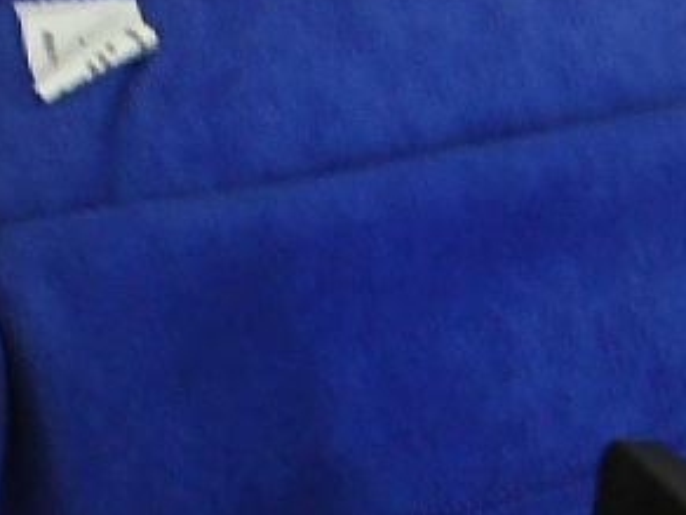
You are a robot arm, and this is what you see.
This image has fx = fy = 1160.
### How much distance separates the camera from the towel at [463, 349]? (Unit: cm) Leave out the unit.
24.7

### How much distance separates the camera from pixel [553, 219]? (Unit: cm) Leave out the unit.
26.9

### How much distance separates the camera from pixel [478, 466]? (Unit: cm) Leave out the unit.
23.9

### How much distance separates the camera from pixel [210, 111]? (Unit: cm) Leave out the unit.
23.8

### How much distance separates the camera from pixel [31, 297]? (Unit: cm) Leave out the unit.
20.8

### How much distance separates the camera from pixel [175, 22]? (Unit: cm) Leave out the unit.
24.2

